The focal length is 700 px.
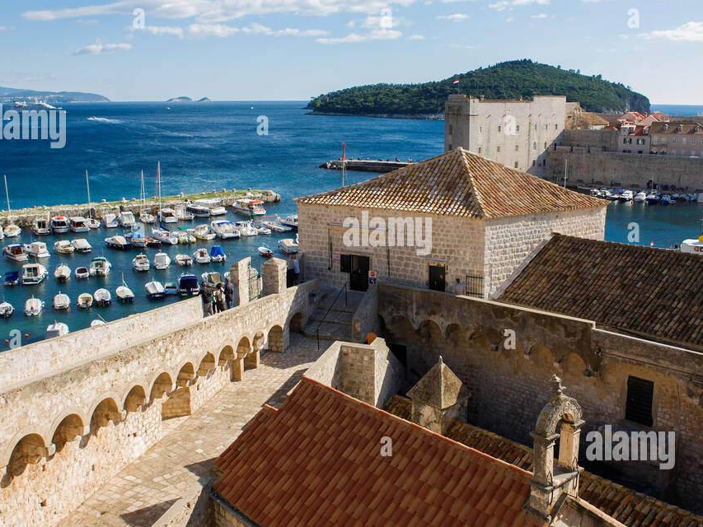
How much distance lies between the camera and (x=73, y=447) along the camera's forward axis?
13.1 m

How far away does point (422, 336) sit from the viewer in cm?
2209

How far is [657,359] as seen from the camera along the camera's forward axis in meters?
16.5

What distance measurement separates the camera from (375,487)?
472 inches

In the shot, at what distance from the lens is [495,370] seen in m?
20.4

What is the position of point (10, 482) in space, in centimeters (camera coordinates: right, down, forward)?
(-560, 360, 1180)

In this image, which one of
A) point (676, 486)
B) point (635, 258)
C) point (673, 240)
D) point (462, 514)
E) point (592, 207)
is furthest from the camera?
point (673, 240)

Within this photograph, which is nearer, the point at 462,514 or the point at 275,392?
the point at 462,514

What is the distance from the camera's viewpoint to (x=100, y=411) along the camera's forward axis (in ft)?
45.0

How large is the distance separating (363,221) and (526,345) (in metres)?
7.18

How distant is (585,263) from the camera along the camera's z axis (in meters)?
20.9

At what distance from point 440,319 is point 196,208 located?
6334 centimetres

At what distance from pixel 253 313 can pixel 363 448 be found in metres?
7.32

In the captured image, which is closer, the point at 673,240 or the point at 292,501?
the point at 292,501

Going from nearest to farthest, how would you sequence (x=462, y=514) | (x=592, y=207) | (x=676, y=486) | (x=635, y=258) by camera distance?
(x=462, y=514), (x=676, y=486), (x=635, y=258), (x=592, y=207)

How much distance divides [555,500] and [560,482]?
25 cm

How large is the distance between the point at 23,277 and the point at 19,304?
4928mm

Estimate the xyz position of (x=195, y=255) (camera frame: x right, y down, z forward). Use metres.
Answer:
(-13.33, -0.66, 61.09)

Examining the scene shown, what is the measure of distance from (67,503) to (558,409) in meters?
9.02

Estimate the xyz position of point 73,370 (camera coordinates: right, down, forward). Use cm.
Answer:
(-490, 190, 1265)

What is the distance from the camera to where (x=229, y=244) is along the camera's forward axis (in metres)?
69.0

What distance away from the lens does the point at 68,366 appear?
13.7 metres

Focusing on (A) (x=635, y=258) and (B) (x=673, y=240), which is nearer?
(A) (x=635, y=258)
